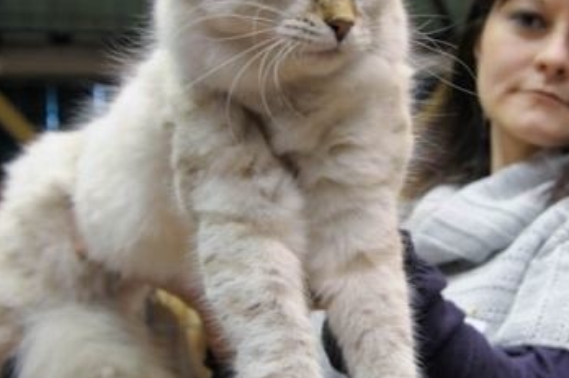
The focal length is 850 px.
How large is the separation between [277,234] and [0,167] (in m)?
0.75

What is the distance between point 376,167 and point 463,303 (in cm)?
27

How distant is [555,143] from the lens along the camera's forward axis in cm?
96

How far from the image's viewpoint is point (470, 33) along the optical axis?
3.57 feet

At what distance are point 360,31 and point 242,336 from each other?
0.26 meters

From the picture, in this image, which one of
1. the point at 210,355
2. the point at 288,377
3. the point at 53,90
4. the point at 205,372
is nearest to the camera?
the point at 288,377

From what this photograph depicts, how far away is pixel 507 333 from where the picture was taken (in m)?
0.82

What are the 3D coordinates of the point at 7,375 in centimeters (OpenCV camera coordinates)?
(-27, 19, 88)

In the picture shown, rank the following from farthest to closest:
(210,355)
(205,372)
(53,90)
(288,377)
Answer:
(53,90)
(205,372)
(210,355)
(288,377)

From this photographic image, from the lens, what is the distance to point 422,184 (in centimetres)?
113

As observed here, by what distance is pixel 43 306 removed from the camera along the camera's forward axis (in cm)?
88

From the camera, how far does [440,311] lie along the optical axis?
677 mm

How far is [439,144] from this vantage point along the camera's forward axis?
1144 mm

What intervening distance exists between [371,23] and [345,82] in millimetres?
59

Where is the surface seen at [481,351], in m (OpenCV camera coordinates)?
(0.16, 0.13, 0.68)

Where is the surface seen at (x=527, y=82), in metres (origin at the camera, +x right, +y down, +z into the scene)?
(0.27, -0.12, 0.92)

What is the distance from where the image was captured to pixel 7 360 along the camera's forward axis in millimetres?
870

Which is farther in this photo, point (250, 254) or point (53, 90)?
point (53, 90)

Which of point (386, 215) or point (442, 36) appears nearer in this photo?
point (386, 215)

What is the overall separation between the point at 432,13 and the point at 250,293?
521 mm

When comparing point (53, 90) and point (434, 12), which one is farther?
point (53, 90)

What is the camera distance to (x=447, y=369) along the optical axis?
2.18 feet

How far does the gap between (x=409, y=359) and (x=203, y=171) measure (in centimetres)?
22
